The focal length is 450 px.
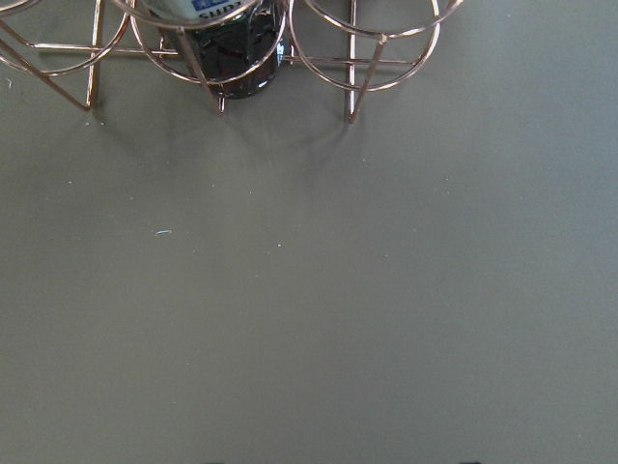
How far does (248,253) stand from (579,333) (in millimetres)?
236

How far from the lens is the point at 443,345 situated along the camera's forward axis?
1.005 feet

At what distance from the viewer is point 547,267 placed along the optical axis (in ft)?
1.029

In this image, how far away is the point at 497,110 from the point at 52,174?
0.313 metres

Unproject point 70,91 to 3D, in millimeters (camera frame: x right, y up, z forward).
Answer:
(-165, 99, 309)

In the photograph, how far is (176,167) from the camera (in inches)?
12.11

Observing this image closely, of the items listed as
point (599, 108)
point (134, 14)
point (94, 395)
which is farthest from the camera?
point (599, 108)

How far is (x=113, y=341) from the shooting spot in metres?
0.297

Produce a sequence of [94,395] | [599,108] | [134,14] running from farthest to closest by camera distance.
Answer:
[599,108] → [94,395] → [134,14]

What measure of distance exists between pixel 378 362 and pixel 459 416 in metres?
0.065

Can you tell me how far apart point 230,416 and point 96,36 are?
274mm

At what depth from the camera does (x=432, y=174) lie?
1.033 feet

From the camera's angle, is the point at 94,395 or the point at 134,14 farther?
the point at 94,395

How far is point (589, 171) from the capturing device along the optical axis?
320mm

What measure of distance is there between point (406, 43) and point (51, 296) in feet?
0.982

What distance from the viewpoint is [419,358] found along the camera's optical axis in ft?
1.000

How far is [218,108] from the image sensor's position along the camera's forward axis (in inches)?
12.20

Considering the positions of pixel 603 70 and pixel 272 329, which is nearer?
pixel 272 329

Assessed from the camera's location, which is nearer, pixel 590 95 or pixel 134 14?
pixel 134 14

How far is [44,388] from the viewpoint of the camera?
0.292 meters

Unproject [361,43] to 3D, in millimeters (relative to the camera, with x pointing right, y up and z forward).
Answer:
(37, 136, 319)

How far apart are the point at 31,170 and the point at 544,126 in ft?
1.176

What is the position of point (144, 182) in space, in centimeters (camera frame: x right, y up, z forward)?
(-11.2, 3.6, 30.6)
